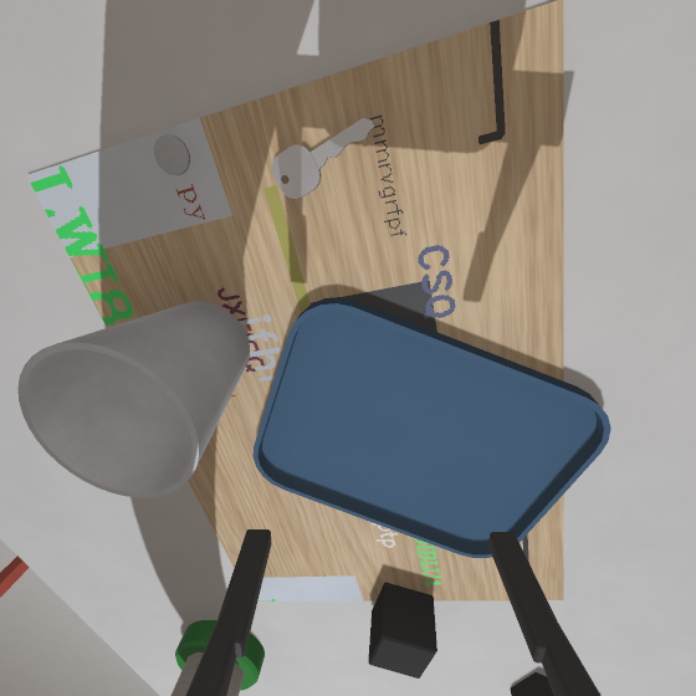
1. Where is the key vertically relative to where my hand is pointing, in the wrist camera image in m? No need to be exact.
0.14 up
2. Relative to the hand, does the surface at (511,192) fall on the left or right?
right
3. The gripper should point straight at the cup. How far must it move in each in-plane direction in m? No need to be exact.
0.13 left and 0.01 up
